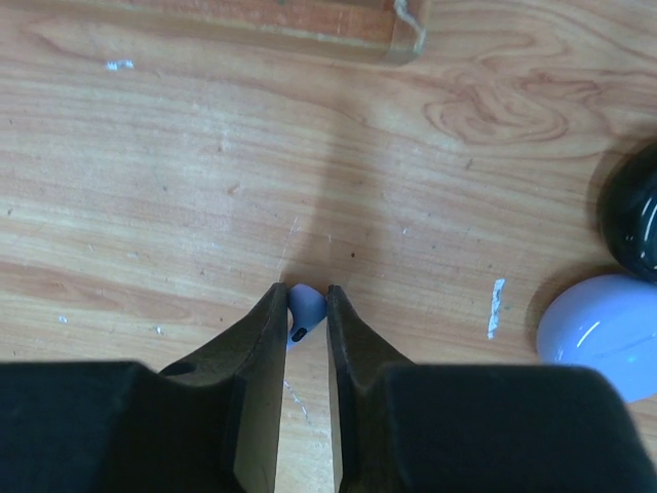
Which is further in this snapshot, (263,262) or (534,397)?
(263,262)

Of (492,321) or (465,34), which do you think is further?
(492,321)

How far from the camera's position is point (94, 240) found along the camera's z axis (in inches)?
5.82

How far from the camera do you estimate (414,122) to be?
0.422 ft

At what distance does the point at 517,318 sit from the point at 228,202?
117 mm

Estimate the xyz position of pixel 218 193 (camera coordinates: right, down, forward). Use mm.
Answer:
(-37, -18, 139)

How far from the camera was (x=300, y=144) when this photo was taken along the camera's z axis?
132 millimetres

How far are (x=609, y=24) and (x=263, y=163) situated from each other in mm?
113

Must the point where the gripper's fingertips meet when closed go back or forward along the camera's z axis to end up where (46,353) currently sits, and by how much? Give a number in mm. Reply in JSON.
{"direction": "forward", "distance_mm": 18}

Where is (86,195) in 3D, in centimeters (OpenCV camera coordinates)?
(-8.5, -1.7, 14.2)

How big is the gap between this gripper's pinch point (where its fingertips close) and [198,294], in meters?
0.043

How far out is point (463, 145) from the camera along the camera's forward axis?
131 mm

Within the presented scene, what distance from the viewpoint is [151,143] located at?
0.440 ft

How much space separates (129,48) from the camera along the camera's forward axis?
12.4 centimetres

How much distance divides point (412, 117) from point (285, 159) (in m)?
0.043

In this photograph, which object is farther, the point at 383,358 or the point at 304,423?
the point at 304,423

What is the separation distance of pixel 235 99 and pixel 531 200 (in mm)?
105

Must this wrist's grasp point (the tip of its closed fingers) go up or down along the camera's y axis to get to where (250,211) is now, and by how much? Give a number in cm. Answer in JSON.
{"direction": "up", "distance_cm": 3.1}

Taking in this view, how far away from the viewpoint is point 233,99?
0.420ft

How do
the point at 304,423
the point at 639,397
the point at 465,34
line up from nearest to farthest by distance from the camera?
the point at 465,34 < the point at 639,397 < the point at 304,423

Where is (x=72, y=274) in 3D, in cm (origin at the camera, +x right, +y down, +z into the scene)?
(-9.8, 1.2, 15.3)

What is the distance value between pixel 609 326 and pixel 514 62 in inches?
3.57

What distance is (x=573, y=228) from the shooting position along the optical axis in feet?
0.457

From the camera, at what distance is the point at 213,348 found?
8.8cm

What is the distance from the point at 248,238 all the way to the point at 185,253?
0.025 metres

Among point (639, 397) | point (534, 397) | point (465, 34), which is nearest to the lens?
point (534, 397)

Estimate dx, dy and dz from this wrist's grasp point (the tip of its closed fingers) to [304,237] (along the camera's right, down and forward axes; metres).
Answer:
(-0.001, -0.022, -0.005)
